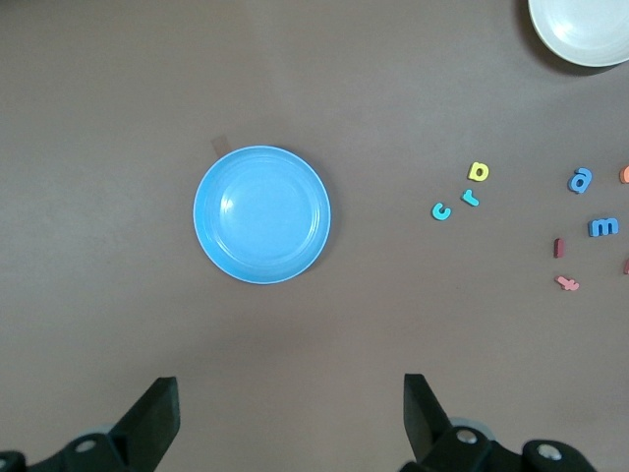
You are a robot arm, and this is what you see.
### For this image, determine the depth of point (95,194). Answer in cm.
57 centimeters or so.

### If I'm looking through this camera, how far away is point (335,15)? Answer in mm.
The depth is 524 millimeters.

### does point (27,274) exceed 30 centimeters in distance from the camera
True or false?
True

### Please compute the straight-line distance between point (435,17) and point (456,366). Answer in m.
Around 0.51 meters.

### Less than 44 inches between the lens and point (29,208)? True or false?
True

